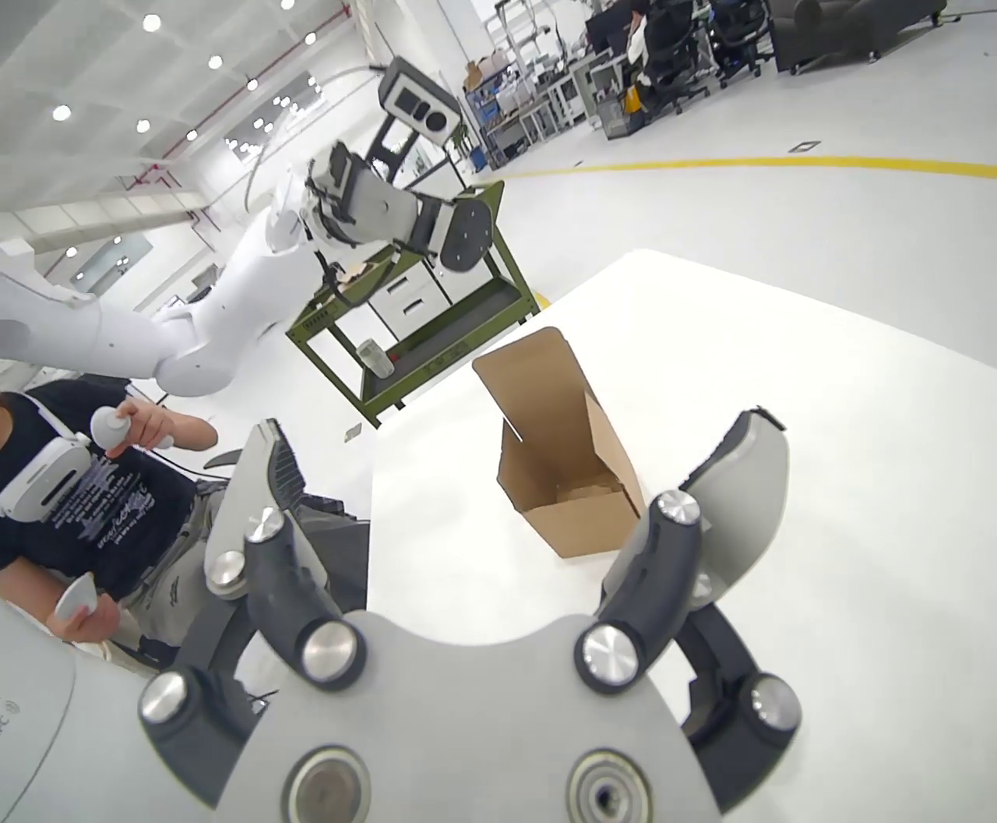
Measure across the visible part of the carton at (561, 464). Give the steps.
Actual size ≈ 19.5 cm
Edge pixels: (500, 348), (606, 551)
Apparent size = √((606 − 500)² + (551 − 348)²) = 229 px
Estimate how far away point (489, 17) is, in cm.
470.7
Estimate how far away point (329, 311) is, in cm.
103.0
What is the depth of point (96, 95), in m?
3.69
